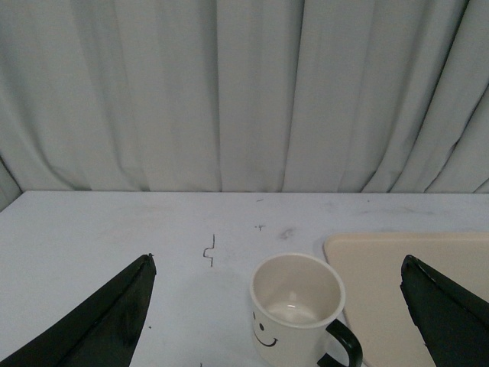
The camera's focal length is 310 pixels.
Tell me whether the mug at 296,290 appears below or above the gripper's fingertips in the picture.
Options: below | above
below
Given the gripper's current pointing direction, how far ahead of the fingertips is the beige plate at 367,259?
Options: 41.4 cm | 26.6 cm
26.6 cm
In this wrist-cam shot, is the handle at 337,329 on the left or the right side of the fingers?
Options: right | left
right
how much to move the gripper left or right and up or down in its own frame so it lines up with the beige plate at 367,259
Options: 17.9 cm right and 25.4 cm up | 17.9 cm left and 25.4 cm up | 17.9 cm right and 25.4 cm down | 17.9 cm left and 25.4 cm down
17.9 cm right and 25.4 cm down
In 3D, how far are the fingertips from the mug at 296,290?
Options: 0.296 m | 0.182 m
0.296 m
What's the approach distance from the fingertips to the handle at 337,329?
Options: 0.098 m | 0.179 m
0.098 m
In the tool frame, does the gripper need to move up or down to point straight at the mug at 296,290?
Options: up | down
down
